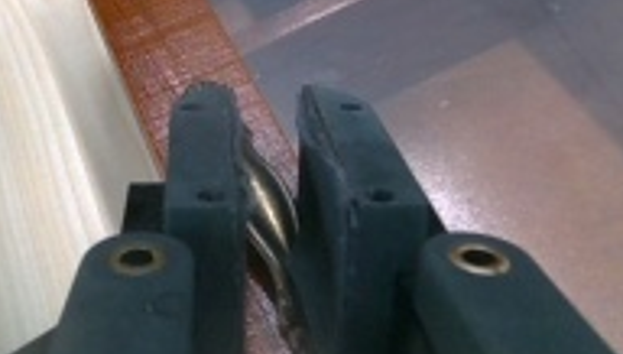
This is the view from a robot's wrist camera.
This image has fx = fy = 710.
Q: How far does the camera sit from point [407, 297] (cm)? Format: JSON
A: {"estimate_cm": 8.3}
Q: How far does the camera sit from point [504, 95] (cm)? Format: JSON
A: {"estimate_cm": 18.2}
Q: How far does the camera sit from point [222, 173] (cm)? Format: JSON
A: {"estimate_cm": 8.6}
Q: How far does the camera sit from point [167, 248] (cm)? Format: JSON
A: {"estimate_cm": 7.3}
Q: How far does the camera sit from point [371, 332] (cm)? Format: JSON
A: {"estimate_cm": 8.7}
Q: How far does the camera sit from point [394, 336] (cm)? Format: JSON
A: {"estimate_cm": 8.6}
